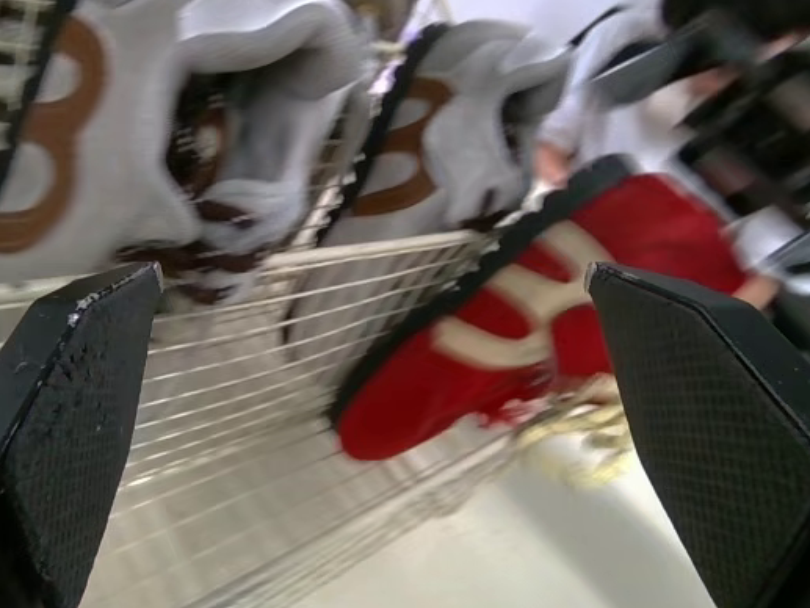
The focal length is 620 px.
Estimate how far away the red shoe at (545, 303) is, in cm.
22.0
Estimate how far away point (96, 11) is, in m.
0.133
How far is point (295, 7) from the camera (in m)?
0.128
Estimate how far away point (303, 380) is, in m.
0.258
